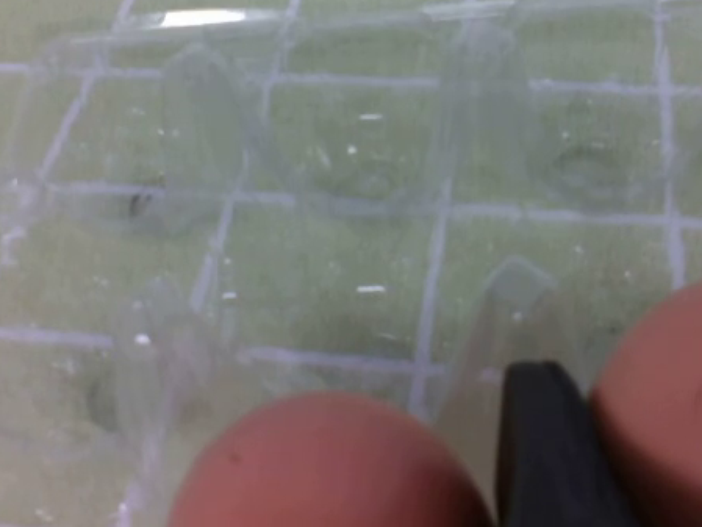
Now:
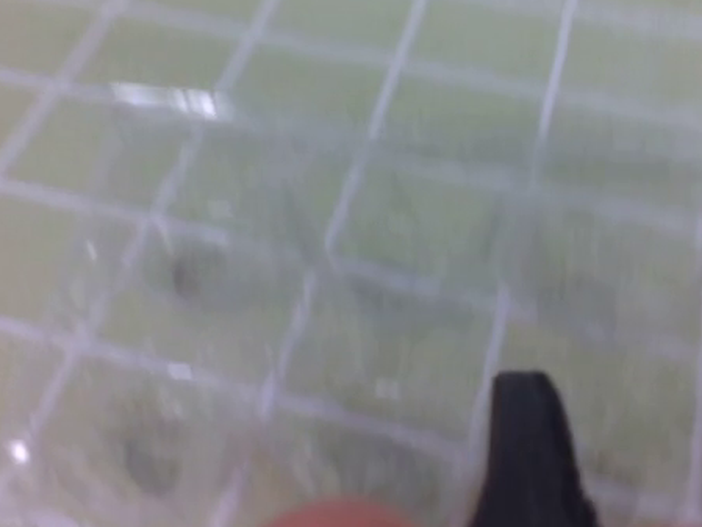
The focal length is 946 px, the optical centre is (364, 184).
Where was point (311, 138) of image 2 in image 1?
[216, 70]
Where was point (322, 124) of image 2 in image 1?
[227, 54]
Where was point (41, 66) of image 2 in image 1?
out of view
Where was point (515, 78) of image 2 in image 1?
out of view
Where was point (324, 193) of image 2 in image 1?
[235, 124]
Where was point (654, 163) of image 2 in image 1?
[595, 35]
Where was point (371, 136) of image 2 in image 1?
[281, 58]
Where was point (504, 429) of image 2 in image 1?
on the gripper
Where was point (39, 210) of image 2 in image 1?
out of view
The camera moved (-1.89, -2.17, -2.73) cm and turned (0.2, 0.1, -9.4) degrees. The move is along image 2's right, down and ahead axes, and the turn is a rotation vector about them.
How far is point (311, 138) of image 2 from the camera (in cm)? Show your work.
Match in image 1: (216, 70)
Lens distortion: small
With the camera's turn undone = (216, 70) rotated by (-0.2, -0.1, 9.4) degrees = (235, 51)
Shift in y = 51 - 138 = -87 px
Pixels from centre = 51 - 184 = -133 px
Depth = (focal length * move down - pixels from centre * move ahead) / shift = (946 * (-2.17) - (-133) * (-2.73)) / (-87) = (-2052.82 - 363.09) / (-87) = -2415.91 / (-87) = 27.8 cm
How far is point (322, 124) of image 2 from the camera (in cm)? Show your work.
Match in image 1: (227, 54)
Lens distortion: small
With the camera's turn undone = (227, 54) rotated by (-0.2, -0.1, 9.4) degrees = (248, 37)
Shift in y = 37 - 124 = -87 px
Pixels from centre = 37 - 184 = -147 px
Depth = (focal length * move down - pixels from centre * move ahead) / shift = (946 * (-2.17) - (-147) * (-2.73)) / (-87) = (-2052.82 - 401.31) / (-87) = -2454.13 / (-87) = 28.2 cm
